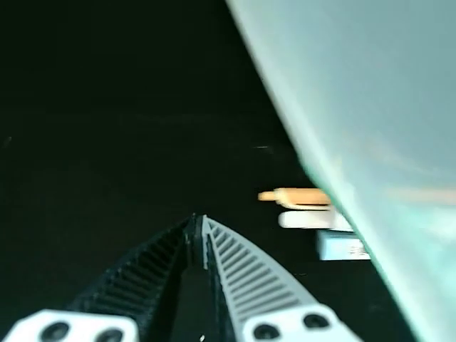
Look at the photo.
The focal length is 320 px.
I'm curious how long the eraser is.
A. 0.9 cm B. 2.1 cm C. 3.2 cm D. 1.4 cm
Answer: C
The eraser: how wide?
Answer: 2.1 cm
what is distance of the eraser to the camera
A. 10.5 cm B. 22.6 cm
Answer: B
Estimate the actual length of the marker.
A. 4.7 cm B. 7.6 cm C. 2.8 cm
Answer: A
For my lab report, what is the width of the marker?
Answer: 1.2 cm
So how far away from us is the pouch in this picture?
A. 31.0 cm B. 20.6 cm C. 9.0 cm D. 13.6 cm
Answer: B
